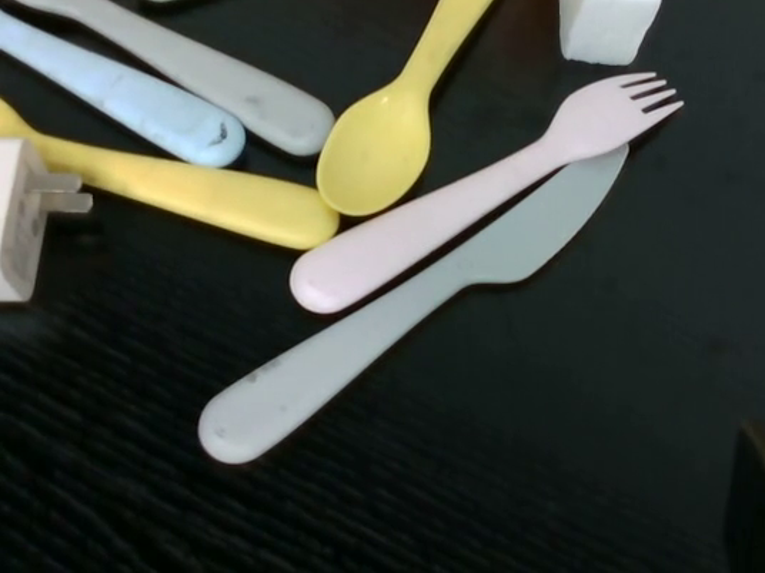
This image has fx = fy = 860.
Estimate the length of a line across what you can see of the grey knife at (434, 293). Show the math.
Real size ≈ 16.5 cm
Endpoints: (204, 448), (621, 169)
Size in pixels = sqrt((621 - 204)^2 + (448 - 169)^2) = 502 px
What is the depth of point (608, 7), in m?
0.302
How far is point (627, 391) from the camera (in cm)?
27.2
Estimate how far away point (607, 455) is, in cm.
26.3
